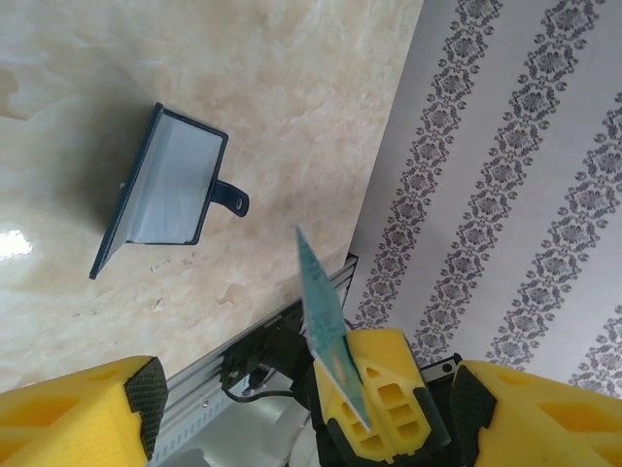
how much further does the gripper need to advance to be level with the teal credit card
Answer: 6.3 centimetres
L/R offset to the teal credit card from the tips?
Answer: right: 0.7 centimetres
